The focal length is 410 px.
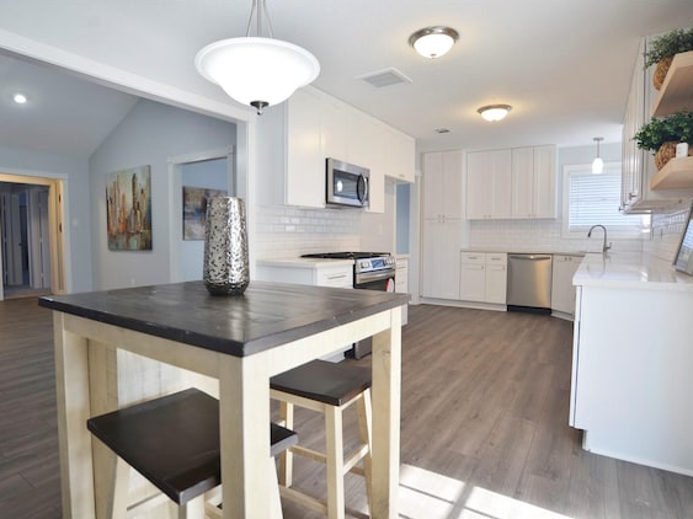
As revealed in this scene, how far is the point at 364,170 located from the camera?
4.34 m

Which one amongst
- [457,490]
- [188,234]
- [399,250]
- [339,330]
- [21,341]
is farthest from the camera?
[399,250]

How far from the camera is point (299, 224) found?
162 inches

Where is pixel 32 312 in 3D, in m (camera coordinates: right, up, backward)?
(-4.29, -0.73, -5.47)

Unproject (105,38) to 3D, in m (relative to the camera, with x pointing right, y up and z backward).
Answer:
(-1.44, 1.32, -2.40)

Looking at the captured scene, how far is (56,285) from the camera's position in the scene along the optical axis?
23.2 feet

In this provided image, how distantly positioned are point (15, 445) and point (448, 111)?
441cm

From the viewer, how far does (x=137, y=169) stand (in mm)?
5610

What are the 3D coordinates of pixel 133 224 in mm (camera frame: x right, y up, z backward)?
(-2994, 493, -5667)

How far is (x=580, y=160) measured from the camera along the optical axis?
598 cm

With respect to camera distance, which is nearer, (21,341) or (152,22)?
(152,22)

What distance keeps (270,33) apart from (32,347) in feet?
12.0

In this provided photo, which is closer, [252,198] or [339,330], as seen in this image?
[339,330]

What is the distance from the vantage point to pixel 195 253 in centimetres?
591

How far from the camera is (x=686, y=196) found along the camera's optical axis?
8.09 ft

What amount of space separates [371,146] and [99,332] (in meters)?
3.81

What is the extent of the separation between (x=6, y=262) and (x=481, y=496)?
400 inches

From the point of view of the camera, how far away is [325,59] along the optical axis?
305 cm

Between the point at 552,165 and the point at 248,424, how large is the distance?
20.2ft

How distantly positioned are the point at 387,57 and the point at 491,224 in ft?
13.9

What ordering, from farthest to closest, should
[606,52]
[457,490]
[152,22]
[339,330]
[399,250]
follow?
[399,250] → [606,52] → [152,22] → [457,490] → [339,330]

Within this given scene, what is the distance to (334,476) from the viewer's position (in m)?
1.38

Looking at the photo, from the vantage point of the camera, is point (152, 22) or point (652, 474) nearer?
point (652, 474)
